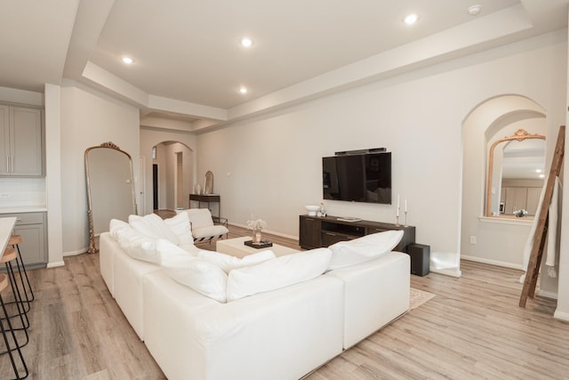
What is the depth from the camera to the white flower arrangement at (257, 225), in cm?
421.5
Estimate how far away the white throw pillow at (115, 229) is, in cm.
323.7
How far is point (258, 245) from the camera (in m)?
4.117
